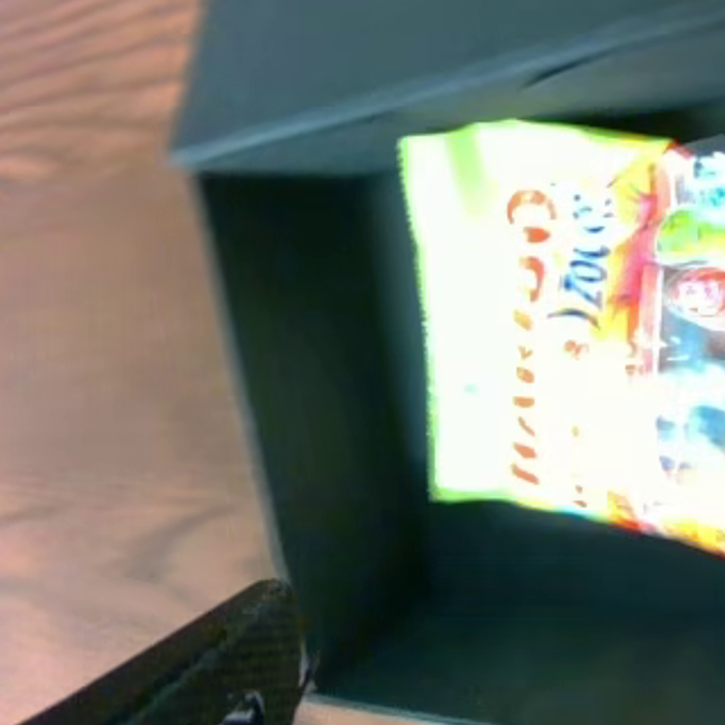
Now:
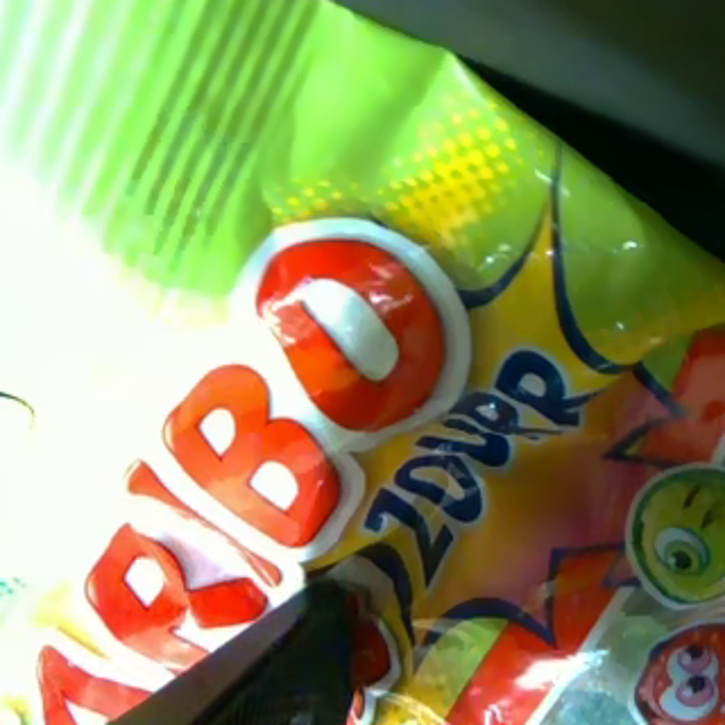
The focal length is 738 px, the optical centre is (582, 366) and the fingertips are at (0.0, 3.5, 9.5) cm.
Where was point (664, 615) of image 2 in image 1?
[678, 272]
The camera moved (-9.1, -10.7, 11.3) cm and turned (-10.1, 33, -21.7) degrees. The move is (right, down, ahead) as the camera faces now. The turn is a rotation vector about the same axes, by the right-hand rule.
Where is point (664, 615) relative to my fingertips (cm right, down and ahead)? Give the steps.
Same point in image 1: (678, 272)
Lens distortion: small
Without the rotation = (678, 272) rotated by (10.1, -33, 21.7) degrees = (296, 81)
Disparity in y = 81 - 615 = -534 px
Pixels from centre = 81 - 366 = -285 px
Depth = (focal length * move down - pixels from centre * move ahead) / disparity = (738 * (-10.7) - (-285) * 11.3) / (-534) = (-7896.6 - (-3220.5)) / (-534) = -4676.1 / (-534) = 8.8 cm
Right of the camera = (x - centre x) * depth / focal length = (664 - 582) * 8.8 / 738 = 1.0 cm
Down from the camera = (y - centre y) * depth / focal length = (615 - 366) * 8.8 / 738 = 3.0 cm
From the fingertips = (right, down, depth) - fingertips = (1.0, 3.0, 8.8) - (0.0, 3.5, 9.5) = (1.0, -0.5, -0.7) cm
Would closing now pinch that exact spot? yes
